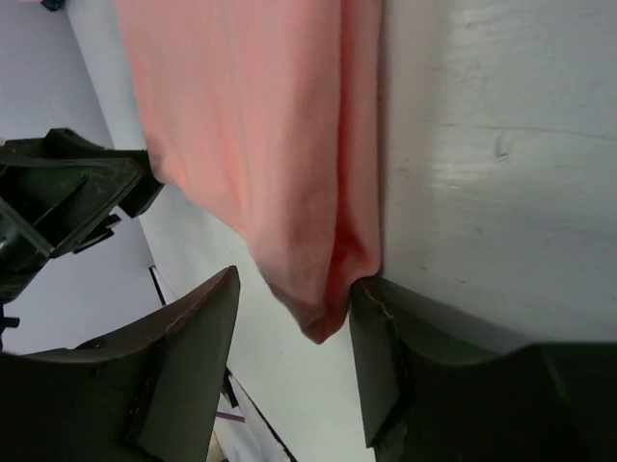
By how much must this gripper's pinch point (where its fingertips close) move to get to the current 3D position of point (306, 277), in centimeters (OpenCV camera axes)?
(0.5, -0.3, -2.3)

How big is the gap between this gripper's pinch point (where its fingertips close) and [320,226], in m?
0.036

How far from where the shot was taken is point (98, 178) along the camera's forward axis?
25.5 centimetres

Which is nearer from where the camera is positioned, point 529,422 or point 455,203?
point 529,422

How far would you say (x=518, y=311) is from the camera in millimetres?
93

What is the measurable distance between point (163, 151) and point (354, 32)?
190mm

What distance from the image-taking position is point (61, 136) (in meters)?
0.318

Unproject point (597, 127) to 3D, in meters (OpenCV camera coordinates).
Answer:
(0.051, -0.019, 0.066)

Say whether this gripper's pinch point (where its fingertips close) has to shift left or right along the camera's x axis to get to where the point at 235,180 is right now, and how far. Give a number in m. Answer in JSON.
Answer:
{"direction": "left", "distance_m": 0.030}

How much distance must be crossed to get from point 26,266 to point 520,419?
36.5 cm

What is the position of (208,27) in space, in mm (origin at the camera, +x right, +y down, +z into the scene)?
(-43, -89, 160)

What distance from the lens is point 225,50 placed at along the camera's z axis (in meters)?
0.155

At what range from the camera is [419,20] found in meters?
0.088

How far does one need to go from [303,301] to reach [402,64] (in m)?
0.080

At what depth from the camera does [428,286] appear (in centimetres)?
11.7

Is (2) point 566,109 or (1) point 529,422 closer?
(1) point 529,422

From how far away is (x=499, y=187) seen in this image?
86 millimetres

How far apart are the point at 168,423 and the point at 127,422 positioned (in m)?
0.015

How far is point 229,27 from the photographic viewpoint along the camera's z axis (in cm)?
13.9

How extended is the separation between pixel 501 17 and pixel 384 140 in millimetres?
44

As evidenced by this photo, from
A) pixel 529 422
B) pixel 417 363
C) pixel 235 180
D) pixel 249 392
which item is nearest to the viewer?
pixel 529 422

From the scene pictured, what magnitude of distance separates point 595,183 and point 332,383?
0.170 m

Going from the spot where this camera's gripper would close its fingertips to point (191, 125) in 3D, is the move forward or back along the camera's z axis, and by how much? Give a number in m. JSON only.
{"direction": "forward", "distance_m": 0.057}

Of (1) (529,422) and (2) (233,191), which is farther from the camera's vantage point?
(2) (233,191)

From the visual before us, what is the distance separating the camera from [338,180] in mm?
119

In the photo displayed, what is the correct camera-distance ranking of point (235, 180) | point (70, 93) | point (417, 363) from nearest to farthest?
1. point (417, 363)
2. point (235, 180)
3. point (70, 93)

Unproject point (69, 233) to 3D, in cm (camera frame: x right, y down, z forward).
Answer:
(-16.7, -0.2, 26.2)
